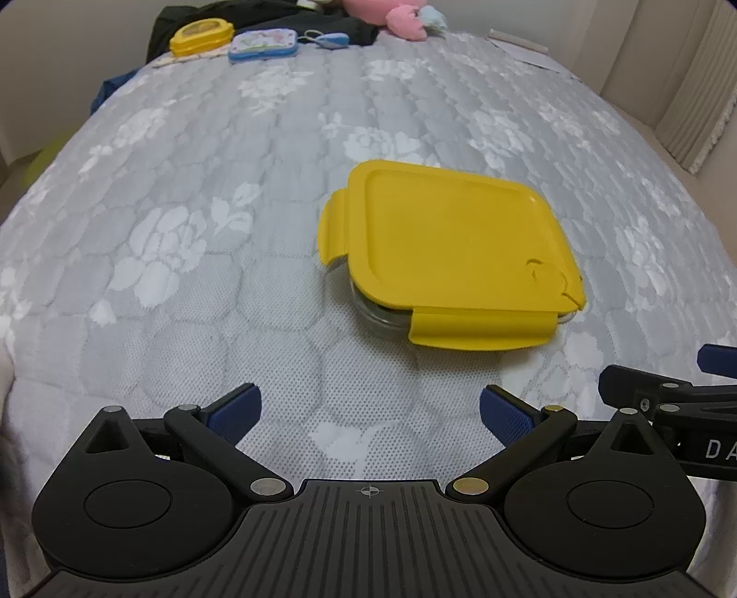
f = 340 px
Please determine how far apart the small yellow box at (201, 36) and the blue-rimmed flowered tin at (263, 44) are. Use mm. No need to be exact. -> 189 millimetres
Let me know the depth of the blue-rimmed flowered tin at (263, 44). Use mm. No need to be exact. -> 558 millimetres
From where this photo was taken, how far away is the grey floral mattress at (207, 193)? Use mm. No need to be exact. -> 337 millimetres
Judging from the image, how far is the grey floral mattress at (207, 193) from pixel (278, 279)? Use mm. No need to be exact. -> 150 millimetres
Tell me how far it is between the yellow clip-on lid at (453, 249) and pixel (243, 48). Use mm. No need to be exact. -> 674 millimetres
